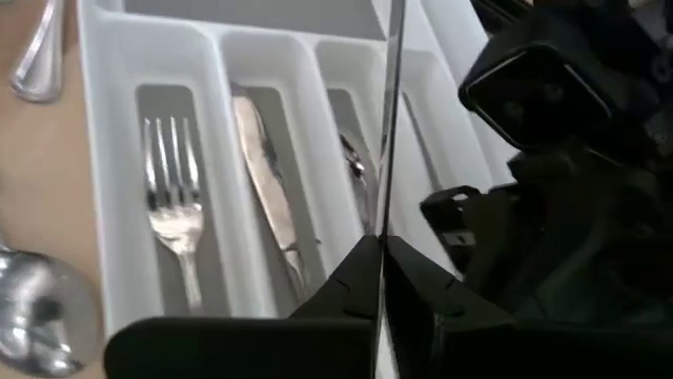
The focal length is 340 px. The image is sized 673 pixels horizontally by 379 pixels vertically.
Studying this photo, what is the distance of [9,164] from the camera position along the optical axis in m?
0.171

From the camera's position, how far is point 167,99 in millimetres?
211

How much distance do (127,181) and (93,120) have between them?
39 mm

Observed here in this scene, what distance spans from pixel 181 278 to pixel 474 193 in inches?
6.35

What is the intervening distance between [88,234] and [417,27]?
286 mm

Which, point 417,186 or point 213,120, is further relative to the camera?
point 417,186

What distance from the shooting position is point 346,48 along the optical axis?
0.241 meters

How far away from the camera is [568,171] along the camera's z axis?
0.396ft

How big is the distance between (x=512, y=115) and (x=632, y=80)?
38mm

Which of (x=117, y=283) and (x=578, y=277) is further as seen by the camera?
(x=117, y=283)

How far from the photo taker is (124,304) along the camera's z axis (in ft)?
0.435

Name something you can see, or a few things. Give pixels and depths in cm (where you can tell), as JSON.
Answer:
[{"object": "slim handle", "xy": [391, 125]}, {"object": "fork", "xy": [172, 215], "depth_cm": 18.2}]

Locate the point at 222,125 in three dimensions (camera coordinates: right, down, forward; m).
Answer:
(-0.066, -0.038, 0.190)

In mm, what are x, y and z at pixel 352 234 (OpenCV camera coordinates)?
(8, 24, 197)

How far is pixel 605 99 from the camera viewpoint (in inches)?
4.50

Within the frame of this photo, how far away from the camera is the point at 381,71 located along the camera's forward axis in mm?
257

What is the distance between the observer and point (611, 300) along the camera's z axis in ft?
0.354

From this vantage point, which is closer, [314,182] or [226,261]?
[226,261]
